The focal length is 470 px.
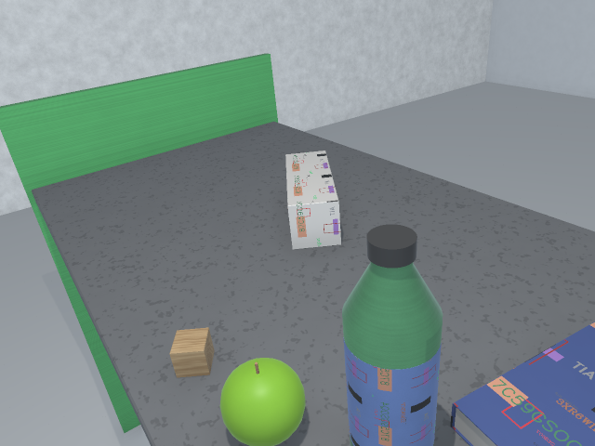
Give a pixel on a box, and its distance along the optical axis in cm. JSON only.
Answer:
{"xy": [311, 201], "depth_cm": 61.6}

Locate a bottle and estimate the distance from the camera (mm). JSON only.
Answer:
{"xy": [391, 346], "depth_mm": 281}

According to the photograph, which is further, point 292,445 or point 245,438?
point 292,445

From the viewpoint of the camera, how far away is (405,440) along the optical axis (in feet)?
1.057

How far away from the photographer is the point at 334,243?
64.1cm

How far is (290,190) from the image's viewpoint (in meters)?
0.654

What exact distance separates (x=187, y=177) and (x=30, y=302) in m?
1.354

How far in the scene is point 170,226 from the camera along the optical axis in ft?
2.429

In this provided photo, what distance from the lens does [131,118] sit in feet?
3.287

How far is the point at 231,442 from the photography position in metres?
0.386

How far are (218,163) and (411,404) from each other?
746mm

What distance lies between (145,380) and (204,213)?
358 mm

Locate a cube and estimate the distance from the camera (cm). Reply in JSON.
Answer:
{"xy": [192, 352], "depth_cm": 43.9}

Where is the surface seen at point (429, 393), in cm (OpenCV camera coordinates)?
(8.7, 11.3, 31.0)

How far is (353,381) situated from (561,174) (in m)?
2.562

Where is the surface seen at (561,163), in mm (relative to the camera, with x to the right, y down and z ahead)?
(1455, -326, 2573)

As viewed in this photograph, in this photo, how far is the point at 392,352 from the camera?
0.283 meters

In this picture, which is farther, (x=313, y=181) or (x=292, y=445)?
(x=313, y=181)

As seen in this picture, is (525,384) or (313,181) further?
(313,181)

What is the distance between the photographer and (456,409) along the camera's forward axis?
367 millimetres
